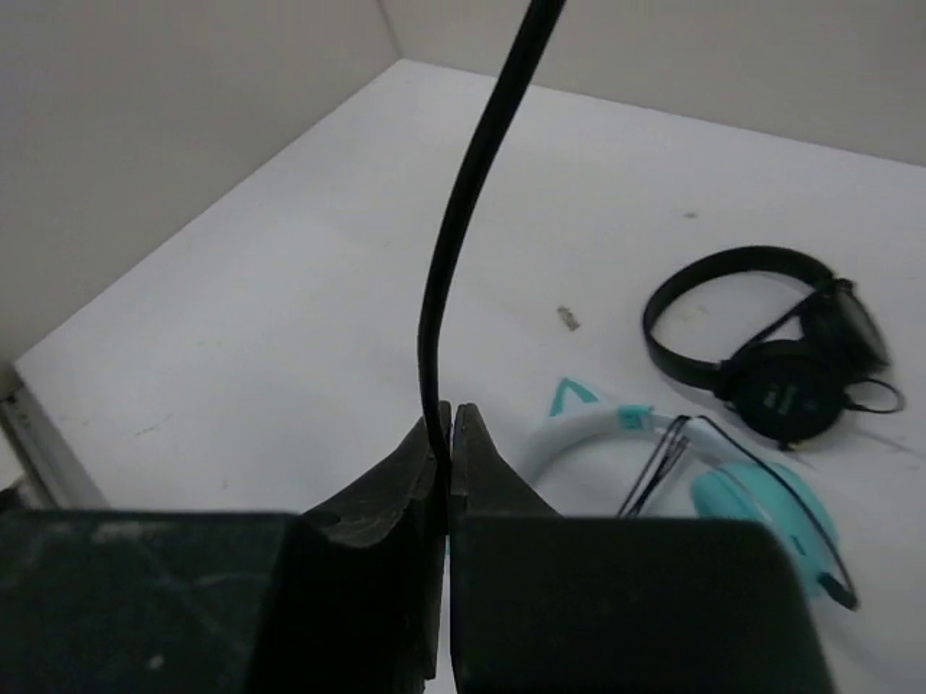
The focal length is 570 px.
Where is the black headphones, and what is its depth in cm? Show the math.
Pixel: (786, 386)
Edges: (668, 376), (866, 312)
Apparent size = √((866 − 668)² + (376 − 312)²) = 208 px
True size ≈ 14.2 cm
Depth = focal length × true size ÷ apparent size = 570 × 14.2 ÷ 208 = 38.9 cm
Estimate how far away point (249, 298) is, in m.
0.64
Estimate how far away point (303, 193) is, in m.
0.74
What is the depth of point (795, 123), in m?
0.57
